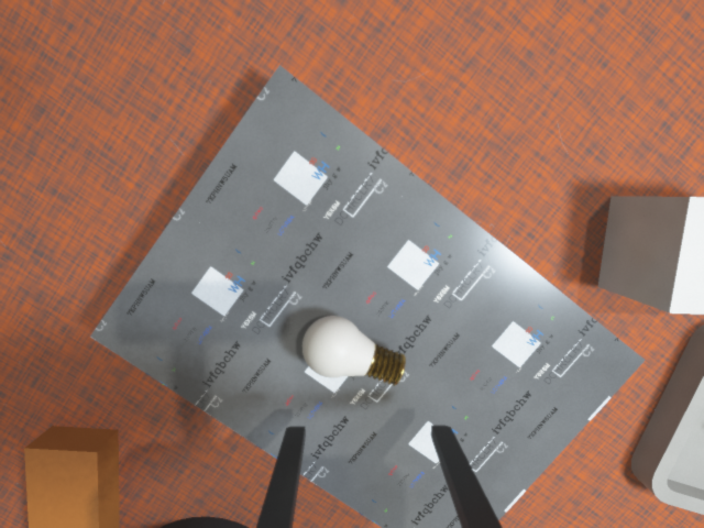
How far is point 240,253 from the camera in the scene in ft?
0.56

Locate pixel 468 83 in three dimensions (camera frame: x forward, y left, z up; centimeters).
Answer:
(18.4, -5.3, 8.2)

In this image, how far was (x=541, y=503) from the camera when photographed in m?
0.22

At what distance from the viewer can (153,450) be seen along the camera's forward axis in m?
0.21

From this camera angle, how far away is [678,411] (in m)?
0.20

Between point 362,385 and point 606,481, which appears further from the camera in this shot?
point 606,481

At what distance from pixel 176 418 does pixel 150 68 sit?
0.17 meters

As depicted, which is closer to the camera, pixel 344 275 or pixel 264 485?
pixel 344 275

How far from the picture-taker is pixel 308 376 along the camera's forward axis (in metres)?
0.18

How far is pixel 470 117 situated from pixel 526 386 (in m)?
0.13

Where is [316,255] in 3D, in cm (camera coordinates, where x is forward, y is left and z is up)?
(17.2, 1.5, 0.3)

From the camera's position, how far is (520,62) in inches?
7.23

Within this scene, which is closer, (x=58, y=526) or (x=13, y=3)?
(x=13, y=3)

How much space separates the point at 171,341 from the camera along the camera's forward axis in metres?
0.18

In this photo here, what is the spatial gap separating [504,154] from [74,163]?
19.8cm

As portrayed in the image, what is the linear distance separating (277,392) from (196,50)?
0.509 ft

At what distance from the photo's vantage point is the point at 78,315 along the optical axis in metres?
0.20
